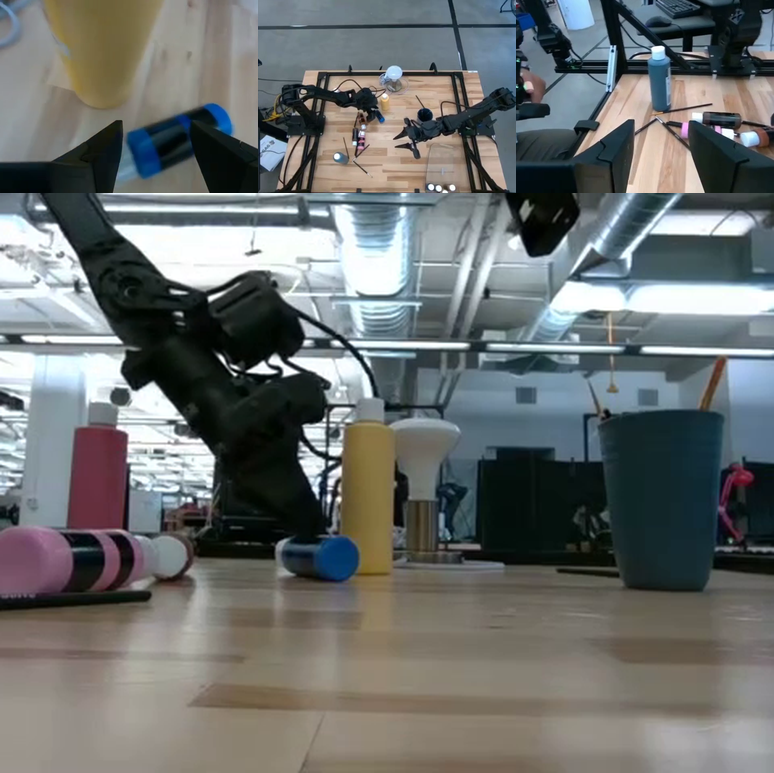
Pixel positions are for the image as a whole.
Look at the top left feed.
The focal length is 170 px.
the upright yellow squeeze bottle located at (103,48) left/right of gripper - left
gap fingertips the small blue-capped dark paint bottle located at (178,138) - 1.8 centimeters
